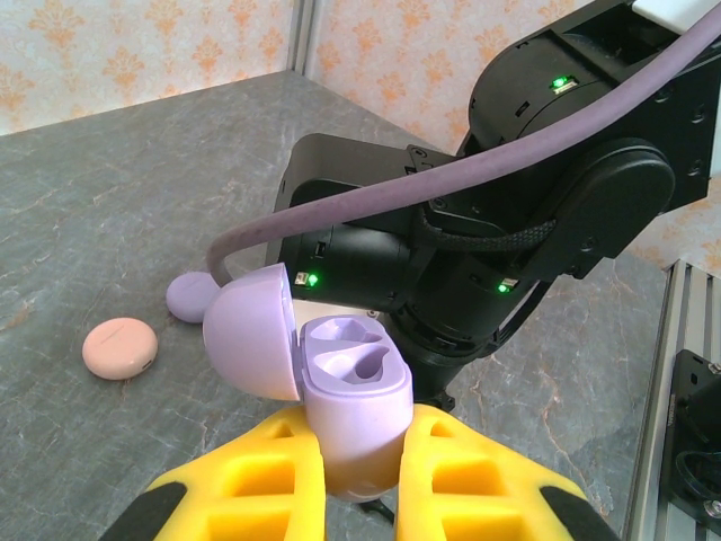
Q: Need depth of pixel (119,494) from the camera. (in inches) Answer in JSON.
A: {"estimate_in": 10.7}
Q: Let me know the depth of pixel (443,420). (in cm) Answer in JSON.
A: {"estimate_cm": 8.0}
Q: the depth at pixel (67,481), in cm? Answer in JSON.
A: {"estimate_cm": 26.9}
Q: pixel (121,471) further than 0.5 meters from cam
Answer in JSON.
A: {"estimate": false}
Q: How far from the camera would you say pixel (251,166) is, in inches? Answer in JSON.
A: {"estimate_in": 22.0}
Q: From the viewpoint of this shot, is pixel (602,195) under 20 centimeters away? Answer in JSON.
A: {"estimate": true}
